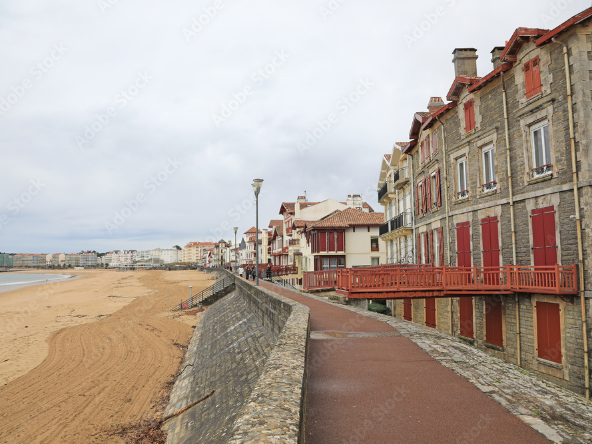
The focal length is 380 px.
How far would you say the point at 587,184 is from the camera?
429 inches

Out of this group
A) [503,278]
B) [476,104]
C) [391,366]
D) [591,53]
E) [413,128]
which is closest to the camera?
[391,366]

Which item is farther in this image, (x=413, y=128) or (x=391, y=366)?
(x=413, y=128)

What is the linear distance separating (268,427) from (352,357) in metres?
5.17

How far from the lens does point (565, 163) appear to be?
11.6 meters

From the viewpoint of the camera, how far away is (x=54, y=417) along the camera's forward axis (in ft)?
38.9

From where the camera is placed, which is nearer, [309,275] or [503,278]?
[503,278]

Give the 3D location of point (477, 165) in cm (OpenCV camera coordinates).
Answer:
(753, -235, 1598)

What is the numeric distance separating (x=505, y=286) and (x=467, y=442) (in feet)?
31.7

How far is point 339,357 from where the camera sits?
27.3 ft

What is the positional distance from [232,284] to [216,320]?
1234cm

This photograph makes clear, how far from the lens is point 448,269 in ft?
45.3

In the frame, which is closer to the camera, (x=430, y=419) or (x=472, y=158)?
(x=430, y=419)

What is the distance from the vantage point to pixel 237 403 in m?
9.54

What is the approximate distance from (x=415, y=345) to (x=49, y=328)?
2624cm

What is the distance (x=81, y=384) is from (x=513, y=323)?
645 inches

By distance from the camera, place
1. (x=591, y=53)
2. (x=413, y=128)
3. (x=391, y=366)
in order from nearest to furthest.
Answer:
(x=391, y=366) → (x=591, y=53) → (x=413, y=128)

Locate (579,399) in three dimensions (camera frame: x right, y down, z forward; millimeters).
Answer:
(6652, 4157, 9055)

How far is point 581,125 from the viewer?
1106 centimetres

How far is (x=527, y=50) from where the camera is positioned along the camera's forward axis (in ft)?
42.6

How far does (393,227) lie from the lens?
2676 cm

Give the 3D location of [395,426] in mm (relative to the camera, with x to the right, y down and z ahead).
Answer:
(1311, 2705, 5060)

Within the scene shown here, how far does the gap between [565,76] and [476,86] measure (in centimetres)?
406
